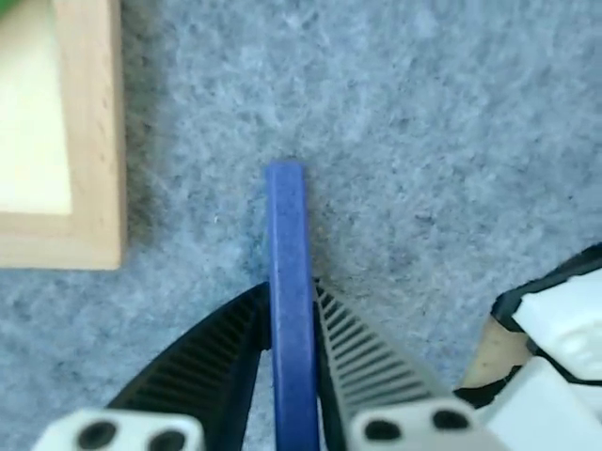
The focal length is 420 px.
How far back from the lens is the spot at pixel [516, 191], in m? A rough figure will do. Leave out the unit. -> 0.12
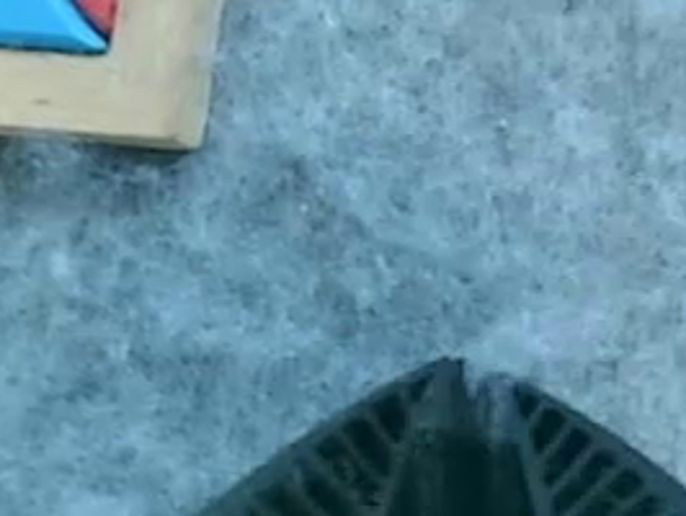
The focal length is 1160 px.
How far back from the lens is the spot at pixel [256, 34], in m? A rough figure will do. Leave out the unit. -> 0.15
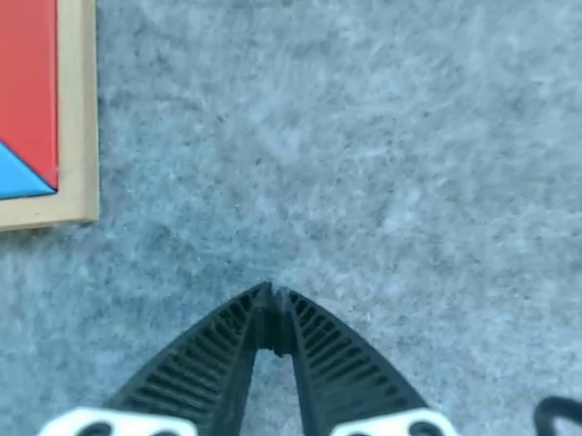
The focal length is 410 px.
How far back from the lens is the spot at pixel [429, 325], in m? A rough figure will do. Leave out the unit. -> 0.13
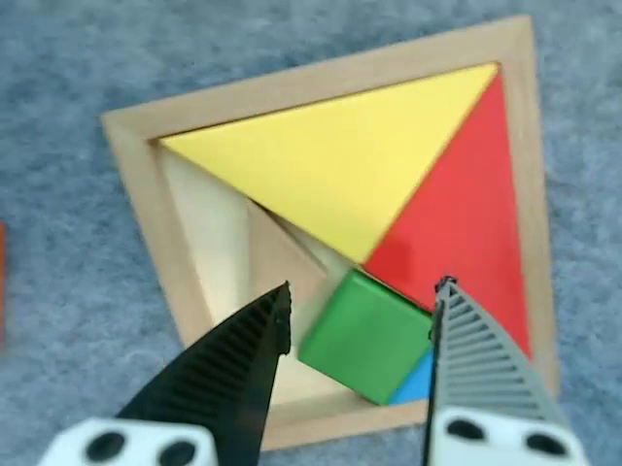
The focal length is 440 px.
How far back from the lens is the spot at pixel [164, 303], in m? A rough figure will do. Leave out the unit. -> 0.15
